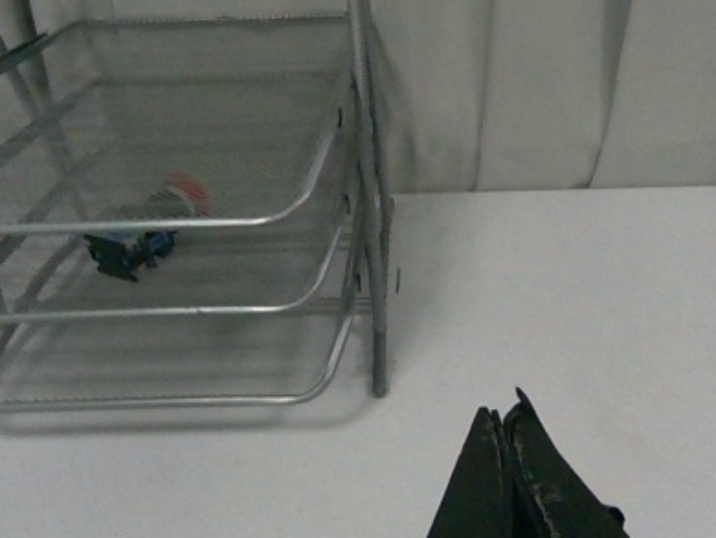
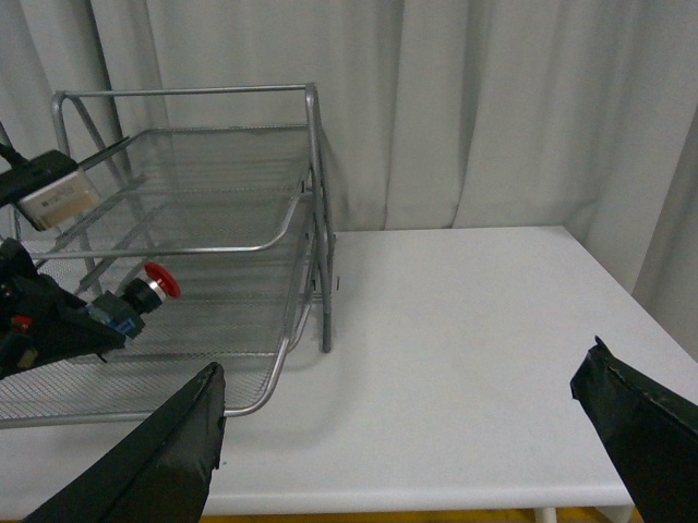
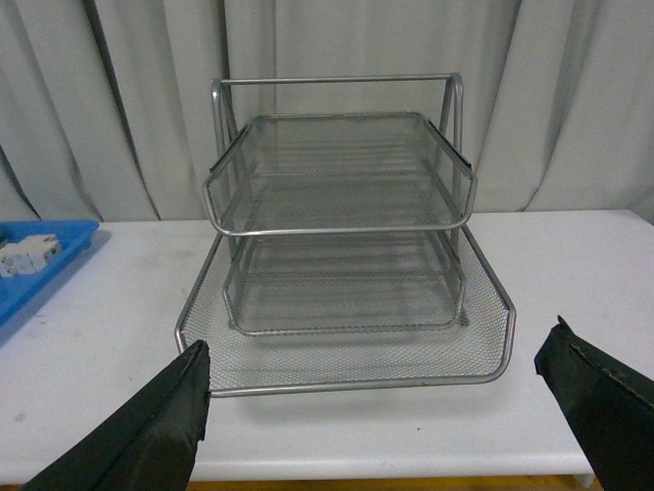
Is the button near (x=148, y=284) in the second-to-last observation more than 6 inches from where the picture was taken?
Yes.

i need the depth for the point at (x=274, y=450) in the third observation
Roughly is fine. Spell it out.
Fourteen inches.

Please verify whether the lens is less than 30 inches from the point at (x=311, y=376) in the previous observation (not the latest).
Yes.

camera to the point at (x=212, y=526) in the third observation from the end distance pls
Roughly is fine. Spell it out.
Sixteen inches.

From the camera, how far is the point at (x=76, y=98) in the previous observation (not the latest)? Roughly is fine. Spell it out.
Twenty inches.

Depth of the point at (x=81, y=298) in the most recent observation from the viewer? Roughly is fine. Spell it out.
Twenty-two inches.

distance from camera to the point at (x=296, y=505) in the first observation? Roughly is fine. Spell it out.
Sixteen inches.

